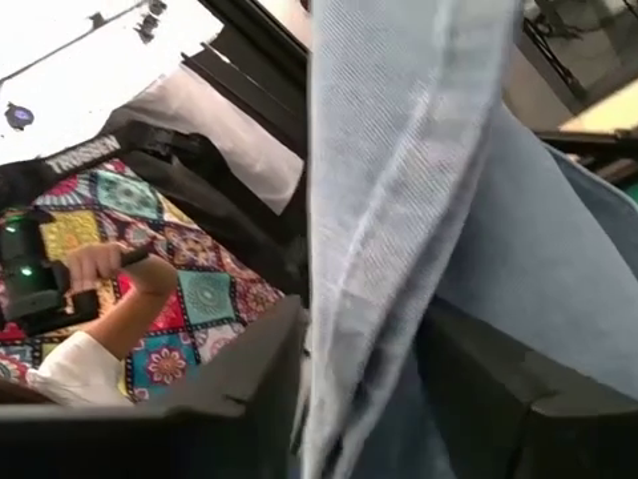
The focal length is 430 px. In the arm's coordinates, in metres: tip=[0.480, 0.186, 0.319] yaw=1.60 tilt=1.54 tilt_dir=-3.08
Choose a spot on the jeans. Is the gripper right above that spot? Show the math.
Jeans: pixel (370, 266)
Where the gripper would land: below the image
Error right in the image ≈ 0.014 m
Error up in the image ≈ -0.010 m (as if seen from straight overhead; perspective puts the point's pixel above the landing spot)
Image right, in the arm's axes = (cos(yaw), sin(yaw)) = (cos(1.60), sin(1.60)) = (-0.029, 1.000)
Image up, in the arm's axes = (-sin(yaw), cos(yaw)) = (-1.000, -0.029)
Move = error right × image right + error up × image up = 0.014 × (-0.029, 1.000) + (-0.010) × (-1.000, -0.029) = (0.010, 0.014) m
Target = tip + move = (0.480, 0.186) + (0.010, 0.014) = (0.490, 0.200) m
Length of the move = √(0.010² + 0.014²) = 0.017 m
Lined up (within 0.02 m)? 0.017 < 0.02, so yes
